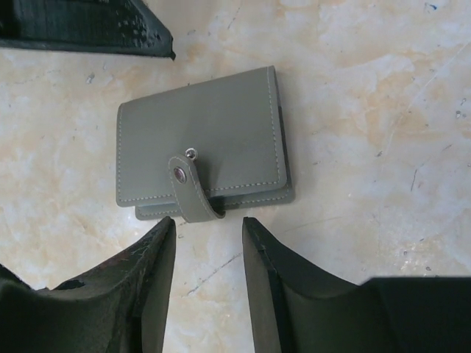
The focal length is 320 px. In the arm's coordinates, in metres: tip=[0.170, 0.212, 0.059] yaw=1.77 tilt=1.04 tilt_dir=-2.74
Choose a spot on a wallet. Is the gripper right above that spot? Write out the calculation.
Wallet: pixel (202, 156)
Spot straight below the gripper: (237, 222)
Gap right in the image ≈ -0.015 m
Gap up in the image ≈ 0.038 m
Image right, in the arm's axes = (cos(yaw), sin(yaw)) = (cos(1.77), sin(1.77)) = (-0.198, 0.980)
Image up, in the arm's axes = (-sin(yaw), cos(yaw)) = (-0.980, -0.198)
Move = gap right · image right + gap up · image up = -0.015 · (-0.198, 0.980) + 0.038 · (-0.980, -0.198) = (-0.034, -0.022) m
New position = tip + move = (0.170, 0.212) + (-0.034, -0.022) = (0.136, 0.190) m
Distance to move = √((-0.034)² + (-0.022)²) = 0.040 m
Lined up (within 0.02 m)? 0.040 ≥ 0.02, so no
